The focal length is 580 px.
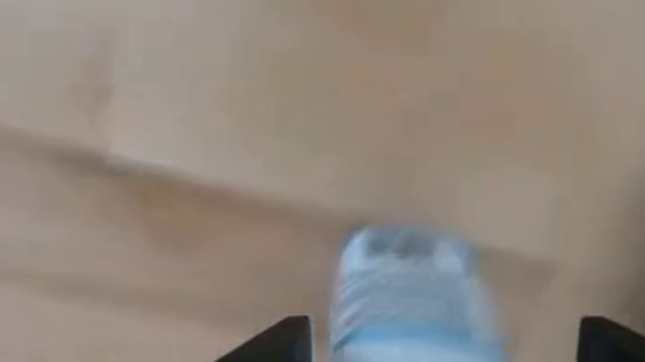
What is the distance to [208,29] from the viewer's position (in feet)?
0.48

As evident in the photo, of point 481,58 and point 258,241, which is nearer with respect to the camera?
point 481,58

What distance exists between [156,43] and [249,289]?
0.07 metres

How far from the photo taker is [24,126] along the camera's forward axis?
15.8 cm

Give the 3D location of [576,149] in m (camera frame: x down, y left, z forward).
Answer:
(-0.009, -0.068, 0.149)

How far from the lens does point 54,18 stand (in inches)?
5.85

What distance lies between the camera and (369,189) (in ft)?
0.52

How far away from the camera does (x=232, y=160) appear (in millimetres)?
157

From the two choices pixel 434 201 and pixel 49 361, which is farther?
pixel 49 361

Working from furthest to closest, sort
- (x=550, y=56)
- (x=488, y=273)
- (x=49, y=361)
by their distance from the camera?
1. (x=49, y=361)
2. (x=488, y=273)
3. (x=550, y=56)

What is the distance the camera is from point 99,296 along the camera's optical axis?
0.575 feet

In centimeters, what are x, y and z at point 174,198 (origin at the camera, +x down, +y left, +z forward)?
(0.5, 3.9, 16.3)

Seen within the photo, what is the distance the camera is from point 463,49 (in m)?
0.14

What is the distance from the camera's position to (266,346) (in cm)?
8.9

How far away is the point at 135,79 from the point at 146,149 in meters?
0.02

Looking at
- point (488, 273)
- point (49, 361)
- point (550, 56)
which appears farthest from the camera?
point (49, 361)

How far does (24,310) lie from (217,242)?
0.207 ft

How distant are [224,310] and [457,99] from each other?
9.1 centimetres

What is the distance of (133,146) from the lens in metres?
0.16

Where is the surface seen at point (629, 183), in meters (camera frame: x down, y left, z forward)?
(0.000, -0.085, 0.151)

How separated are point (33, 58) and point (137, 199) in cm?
4.1

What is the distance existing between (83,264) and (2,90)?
0.05m

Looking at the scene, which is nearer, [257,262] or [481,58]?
[481,58]
